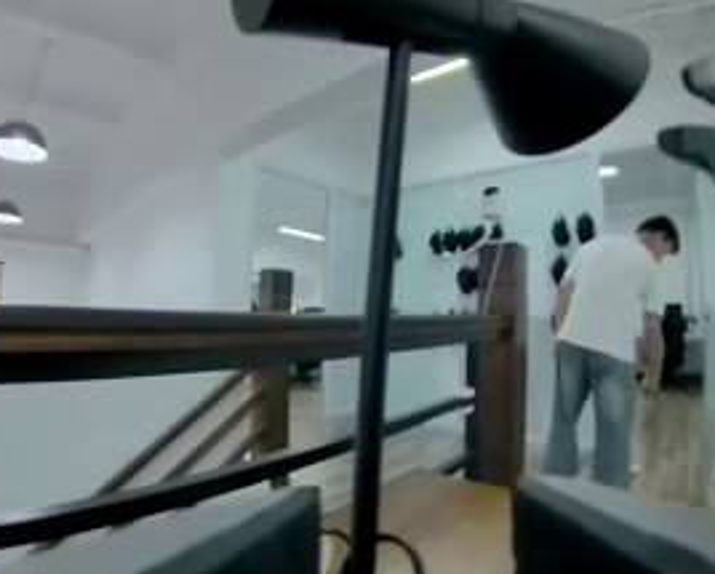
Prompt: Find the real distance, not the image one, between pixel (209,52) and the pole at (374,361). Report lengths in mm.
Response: approx. 3693 millimeters

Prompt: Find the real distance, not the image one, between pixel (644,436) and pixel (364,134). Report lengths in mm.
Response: approx. 4111 millimeters

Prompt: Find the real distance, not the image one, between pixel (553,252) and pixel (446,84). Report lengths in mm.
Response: approx. 1916 millimeters

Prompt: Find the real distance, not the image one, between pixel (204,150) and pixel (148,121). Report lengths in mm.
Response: approx. 1627 millimeters

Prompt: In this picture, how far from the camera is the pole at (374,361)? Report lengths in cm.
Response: approx. 15.9 centimeters

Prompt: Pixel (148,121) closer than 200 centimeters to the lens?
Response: no

